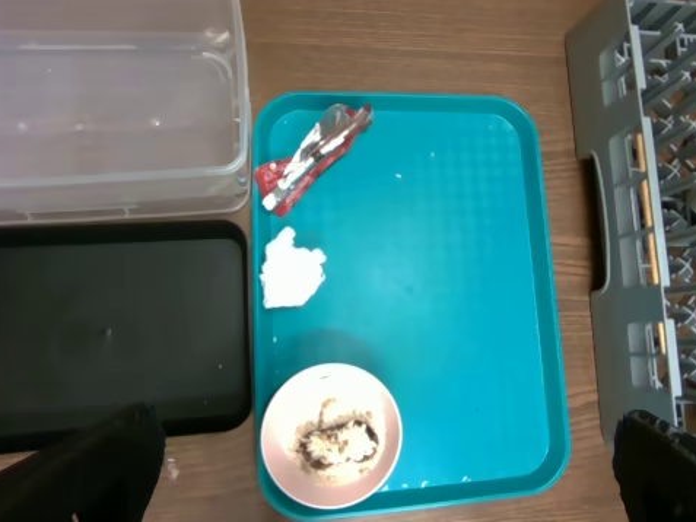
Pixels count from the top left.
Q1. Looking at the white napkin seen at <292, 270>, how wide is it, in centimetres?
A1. 6 centimetres.

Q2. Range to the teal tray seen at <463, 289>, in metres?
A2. 0.49 metres.

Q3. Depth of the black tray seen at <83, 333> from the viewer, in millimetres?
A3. 428 millimetres.

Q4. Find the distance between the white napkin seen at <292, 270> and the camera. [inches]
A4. 17 inches.

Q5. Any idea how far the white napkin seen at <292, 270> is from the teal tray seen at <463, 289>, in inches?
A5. 7 inches.

